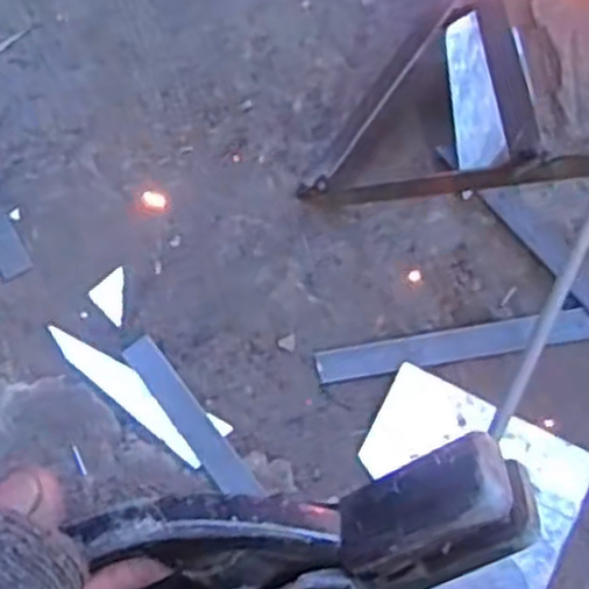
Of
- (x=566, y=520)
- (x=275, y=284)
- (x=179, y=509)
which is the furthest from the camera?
(x=275, y=284)

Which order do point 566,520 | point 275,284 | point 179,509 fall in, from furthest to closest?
point 275,284
point 566,520
point 179,509

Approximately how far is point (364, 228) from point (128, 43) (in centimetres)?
26.5

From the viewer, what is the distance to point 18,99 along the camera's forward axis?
0.759 m

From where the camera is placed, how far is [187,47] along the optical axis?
764mm

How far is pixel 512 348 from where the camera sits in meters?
0.665

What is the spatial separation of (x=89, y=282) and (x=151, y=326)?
6.2cm

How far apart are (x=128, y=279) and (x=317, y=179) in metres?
0.166

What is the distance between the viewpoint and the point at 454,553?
0.212 m

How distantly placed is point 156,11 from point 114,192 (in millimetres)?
176

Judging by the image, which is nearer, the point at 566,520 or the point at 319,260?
the point at 566,520

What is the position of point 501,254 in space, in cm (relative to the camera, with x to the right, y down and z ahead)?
(16.2, -3.2, 68.8)

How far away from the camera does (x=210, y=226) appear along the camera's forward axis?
0.710 metres

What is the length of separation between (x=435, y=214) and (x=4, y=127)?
36.3cm

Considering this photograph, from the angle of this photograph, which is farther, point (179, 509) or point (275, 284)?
point (275, 284)

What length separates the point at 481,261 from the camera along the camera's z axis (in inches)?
27.14

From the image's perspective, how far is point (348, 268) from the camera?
0.693 m

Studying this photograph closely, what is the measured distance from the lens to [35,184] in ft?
2.395

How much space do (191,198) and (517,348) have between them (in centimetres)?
28.4

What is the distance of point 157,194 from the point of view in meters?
0.713

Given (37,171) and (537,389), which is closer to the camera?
(537,389)

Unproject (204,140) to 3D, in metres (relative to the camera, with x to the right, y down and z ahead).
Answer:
(-0.074, -0.127, 0.736)

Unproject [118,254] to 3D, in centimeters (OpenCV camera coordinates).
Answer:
(-13.7, -3.1, 70.3)
